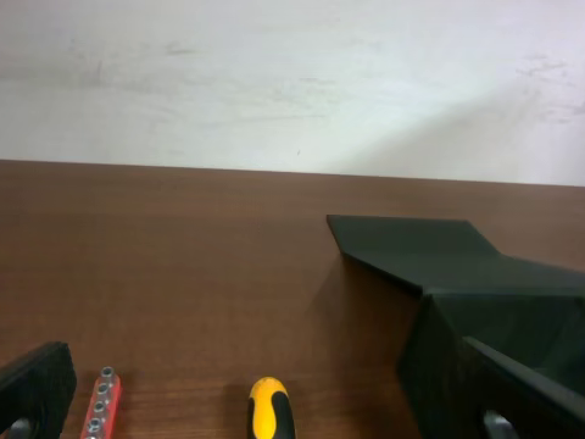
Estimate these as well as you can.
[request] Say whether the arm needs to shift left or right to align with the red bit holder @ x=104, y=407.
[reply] Left, no doubt.
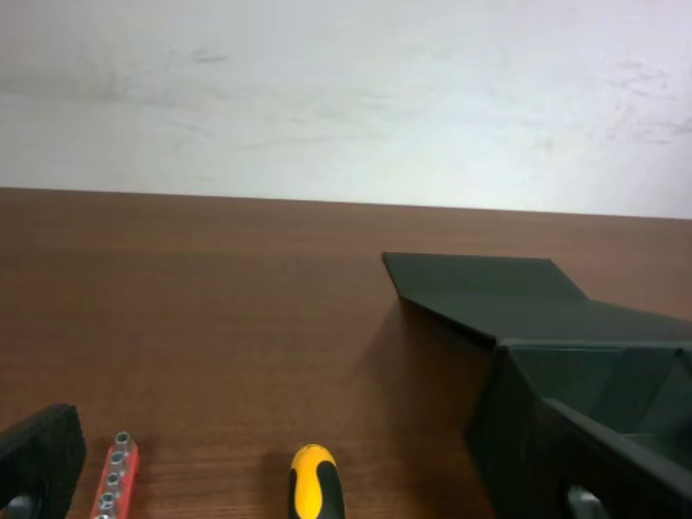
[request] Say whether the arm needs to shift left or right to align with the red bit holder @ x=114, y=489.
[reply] Left, no doubt.
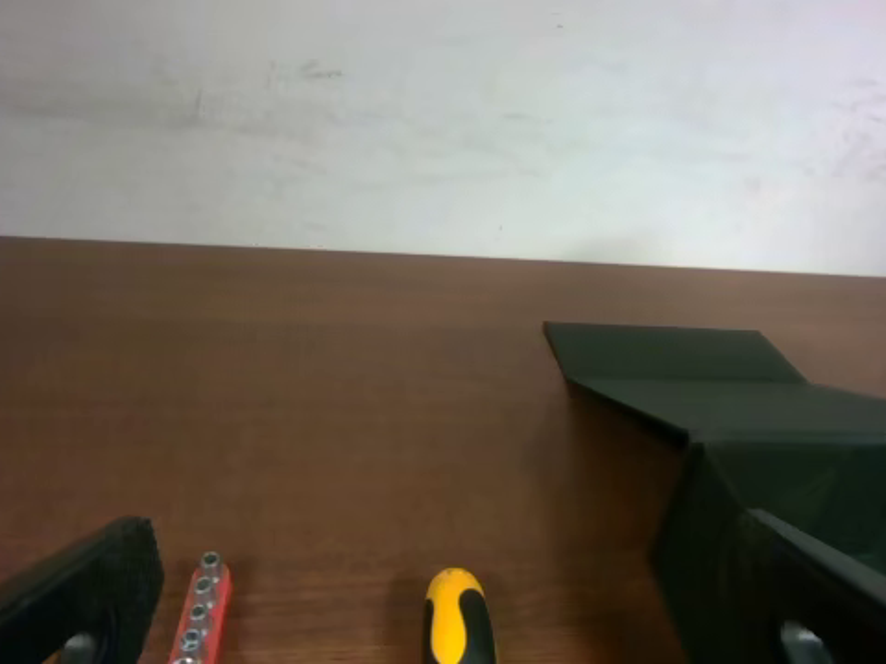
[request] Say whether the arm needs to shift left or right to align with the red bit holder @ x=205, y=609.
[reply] Left, no doubt.
